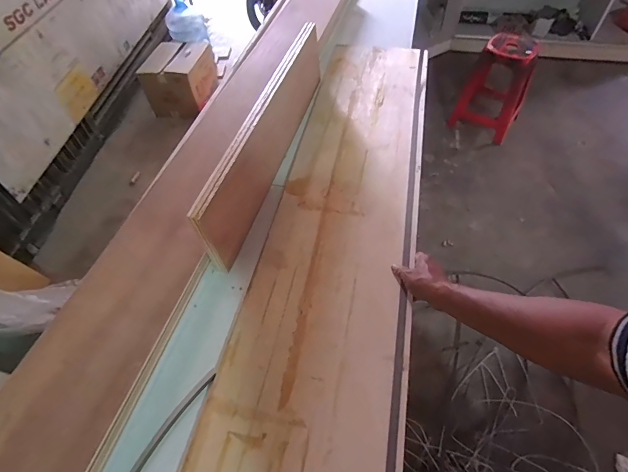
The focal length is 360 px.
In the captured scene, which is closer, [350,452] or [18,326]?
[350,452]

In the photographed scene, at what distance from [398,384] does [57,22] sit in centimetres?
264.3

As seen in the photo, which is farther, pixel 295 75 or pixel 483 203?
pixel 483 203

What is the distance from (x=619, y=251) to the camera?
5.554 ft

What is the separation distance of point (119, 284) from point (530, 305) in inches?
24.87

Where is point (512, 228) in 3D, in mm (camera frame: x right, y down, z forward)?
(981, -36, 1771)

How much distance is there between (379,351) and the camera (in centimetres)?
62.2

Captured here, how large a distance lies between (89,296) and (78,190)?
75.58 inches

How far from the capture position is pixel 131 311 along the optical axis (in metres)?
0.598

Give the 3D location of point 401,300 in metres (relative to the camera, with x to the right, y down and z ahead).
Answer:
(0.162, 0.120, 0.669)

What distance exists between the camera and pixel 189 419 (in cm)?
60.1

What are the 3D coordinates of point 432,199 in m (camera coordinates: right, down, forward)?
(0.605, -0.185, 1.839)

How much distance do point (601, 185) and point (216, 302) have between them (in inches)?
84.48

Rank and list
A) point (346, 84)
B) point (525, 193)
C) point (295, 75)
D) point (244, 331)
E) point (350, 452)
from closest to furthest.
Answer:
1. point (350, 452)
2. point (244, 331)
3. point (295, 75)
4. point (346, 84)
5. point (525, 193)

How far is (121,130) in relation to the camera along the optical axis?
244.1 centimetres

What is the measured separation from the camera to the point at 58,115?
2.033 m

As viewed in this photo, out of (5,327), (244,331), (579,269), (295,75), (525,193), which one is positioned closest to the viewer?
(244,331)

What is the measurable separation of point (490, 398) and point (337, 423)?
101.9cm

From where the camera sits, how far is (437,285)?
58.2cm

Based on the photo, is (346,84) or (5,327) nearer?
(346,84)

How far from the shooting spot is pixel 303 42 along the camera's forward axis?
3.109 feet

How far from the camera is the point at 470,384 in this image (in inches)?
53.82

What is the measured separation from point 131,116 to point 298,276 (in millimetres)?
2389
